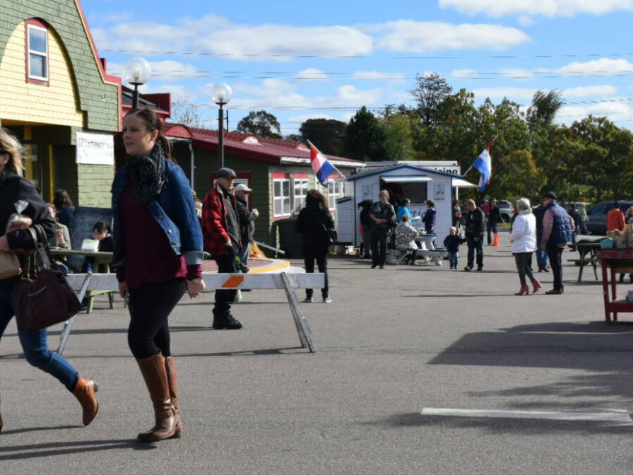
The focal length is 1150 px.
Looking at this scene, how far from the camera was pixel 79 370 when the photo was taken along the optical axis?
9809 mm

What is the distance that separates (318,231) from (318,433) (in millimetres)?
10363

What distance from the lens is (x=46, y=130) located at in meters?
27.3

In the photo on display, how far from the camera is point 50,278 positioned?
672cm

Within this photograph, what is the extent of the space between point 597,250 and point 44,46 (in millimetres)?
15259

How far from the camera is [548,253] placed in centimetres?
2016

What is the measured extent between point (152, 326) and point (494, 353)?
5.05 meters

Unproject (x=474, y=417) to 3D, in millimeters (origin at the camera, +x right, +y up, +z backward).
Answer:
(1024, -1168, -7561)

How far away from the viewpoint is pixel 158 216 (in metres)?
6.67

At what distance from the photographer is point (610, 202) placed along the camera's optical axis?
5426cm

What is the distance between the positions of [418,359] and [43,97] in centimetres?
1752

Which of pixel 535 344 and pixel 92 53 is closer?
pixel 535 344

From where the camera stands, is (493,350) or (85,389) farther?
(493,350)

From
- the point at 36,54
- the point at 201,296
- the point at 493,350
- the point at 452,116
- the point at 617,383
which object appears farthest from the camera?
the point at 452,116

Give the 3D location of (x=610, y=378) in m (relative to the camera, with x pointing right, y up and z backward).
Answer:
(2.34, -1.12, -9.34)

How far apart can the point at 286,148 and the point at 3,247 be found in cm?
3497

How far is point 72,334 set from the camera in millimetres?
12529

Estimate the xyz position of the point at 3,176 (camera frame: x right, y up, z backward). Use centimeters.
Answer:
(-190, 37, -689)

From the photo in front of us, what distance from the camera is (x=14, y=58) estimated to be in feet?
80.7

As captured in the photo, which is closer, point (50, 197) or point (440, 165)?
point (50, 197)

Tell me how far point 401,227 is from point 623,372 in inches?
792

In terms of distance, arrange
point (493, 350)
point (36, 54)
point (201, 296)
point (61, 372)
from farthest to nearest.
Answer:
1. point (36, 54)
2. point (201, 296)
3. point (493, 350)
4. point (61, 372)

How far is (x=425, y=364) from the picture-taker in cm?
1006
